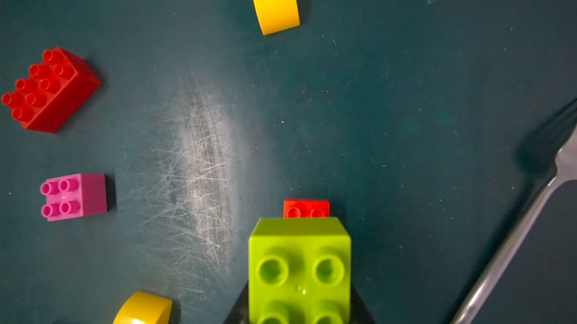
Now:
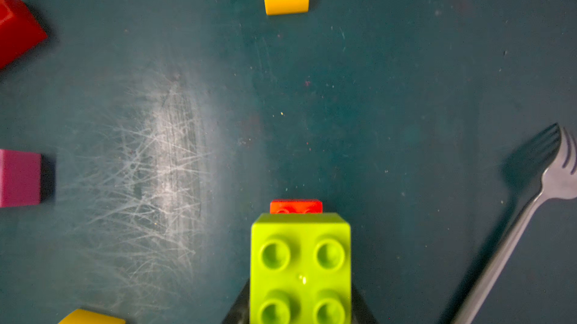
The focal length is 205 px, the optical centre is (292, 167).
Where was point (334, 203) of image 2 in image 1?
[335, 198]
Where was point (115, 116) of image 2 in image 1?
[151, 140]
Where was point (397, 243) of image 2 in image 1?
[398, 233]
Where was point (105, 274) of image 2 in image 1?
[155, 264]
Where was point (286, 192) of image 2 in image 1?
[291, 192]
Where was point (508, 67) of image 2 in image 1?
[515, 44]
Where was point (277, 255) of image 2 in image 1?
moved
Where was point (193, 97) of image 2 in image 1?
[209, 117]
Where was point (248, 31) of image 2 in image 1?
[249, 52]
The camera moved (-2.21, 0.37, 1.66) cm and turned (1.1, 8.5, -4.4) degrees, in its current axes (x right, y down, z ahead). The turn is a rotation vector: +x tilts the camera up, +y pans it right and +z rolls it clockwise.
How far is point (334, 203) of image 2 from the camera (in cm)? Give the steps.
Match in image 1: (335, 198)
Lens distortion: small
Without the rotation = (335, 198) rotated by (-1.1, -8.5, 4.4) degrees = (302, 203)
Parallax in x = 302 - 334 = -32 px
Pixels from centre = 302 - 292 = 10 px
Depth = (focal length * move right - pixels from centre * move ahead) / parallax = (205 * (-2.21) - 10 * 1.66) / (-32) = (-453.05 - 16.6) / (-32) = -469.65 / (-32) = 14.7 cm
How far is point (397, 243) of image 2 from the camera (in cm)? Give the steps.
Match in image 1: (398, 233)
Lens distortion: small
Without the rotation = (398, 233) rotated by (-1.1, -8.5, 4.4) degrees = (357, 240)
Parallax in x = 357 - 397 = -40 px
Pixels from centre = 357 - 292 = 65 px
Depth = (focal length * move right - pixels from centre * move ahead) / parallax = (205 * (-2.21) - 65 * 1.66) / (-40) = (-453.05 - 107.9) / (-40) = -560.95 / (-40) = 14.0 cm
